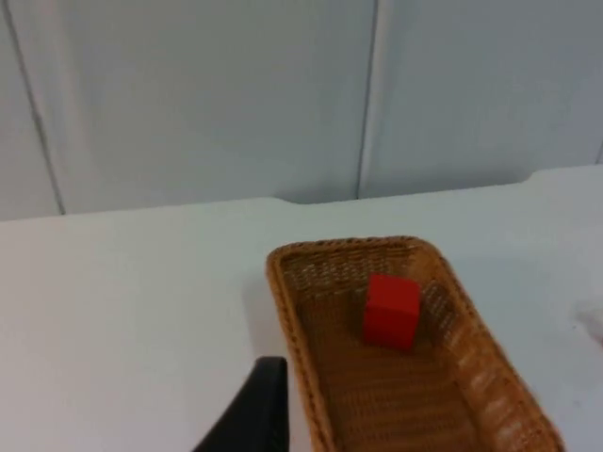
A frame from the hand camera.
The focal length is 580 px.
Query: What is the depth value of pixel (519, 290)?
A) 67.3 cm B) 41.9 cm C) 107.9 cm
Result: A) 67.3 cm
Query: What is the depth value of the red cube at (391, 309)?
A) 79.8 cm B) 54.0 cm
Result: B) 54.0 cm
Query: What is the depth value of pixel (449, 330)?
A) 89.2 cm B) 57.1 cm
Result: B) 57.1 cm
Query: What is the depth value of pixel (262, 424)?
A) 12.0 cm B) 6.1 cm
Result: A) 12.0 cm
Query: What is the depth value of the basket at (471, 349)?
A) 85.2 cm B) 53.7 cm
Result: B) 53.7 cm
